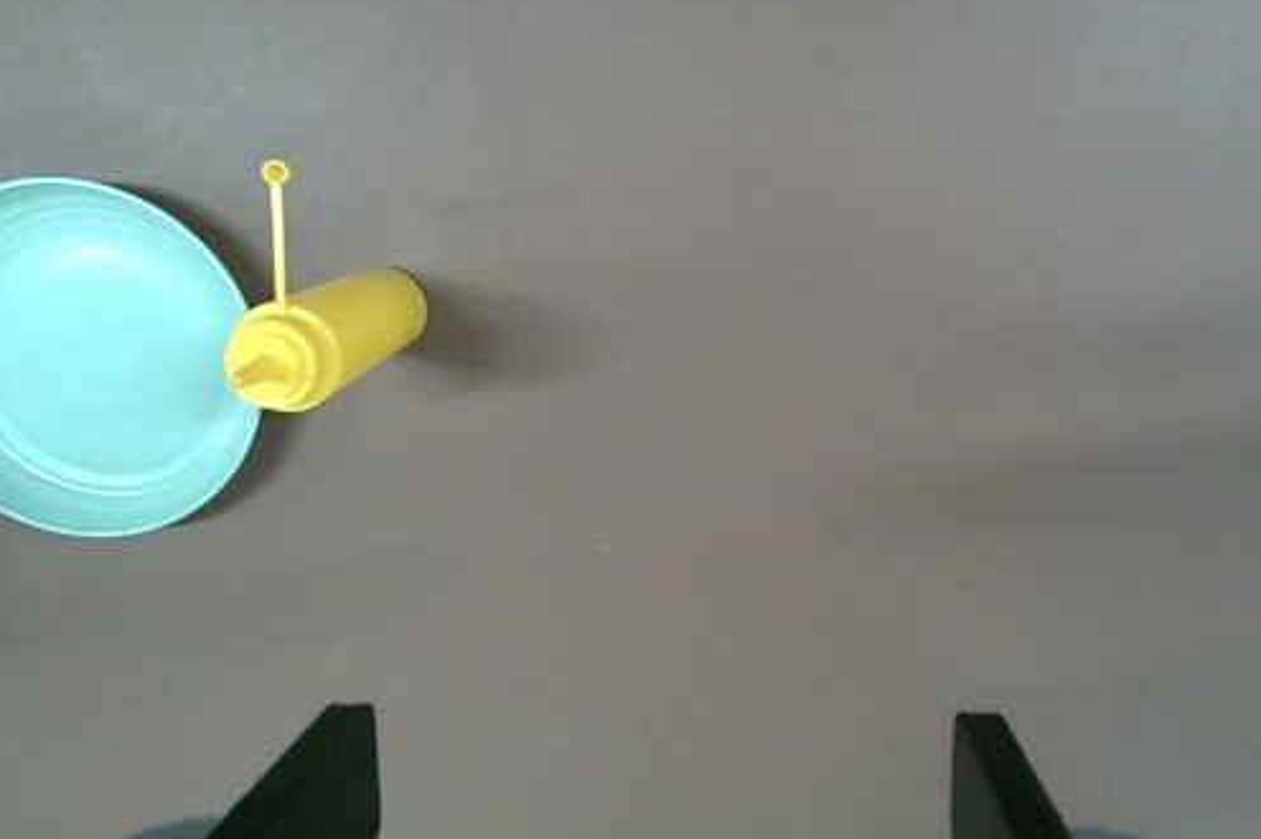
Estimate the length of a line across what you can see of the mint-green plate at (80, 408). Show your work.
Physical span ~ 19.7 cm
Opposite edges: (88, 181), (88, 535)
Span in pixels = 535 - 181 = 354 px
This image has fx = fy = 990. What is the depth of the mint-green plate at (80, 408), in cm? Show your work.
Distance from the camera = focal length * physical span / span in pixels = 990 * 19.7 / 354 = 55.1 cm
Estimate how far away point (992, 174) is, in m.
0.55
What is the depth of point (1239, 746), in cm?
62.6
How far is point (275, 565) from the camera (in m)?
0.58
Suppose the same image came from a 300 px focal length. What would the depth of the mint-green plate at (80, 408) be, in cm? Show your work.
Distance from the camera = focal length * physical span / span in pixels = 300 * 19.7 / 354 = 16.7 cm
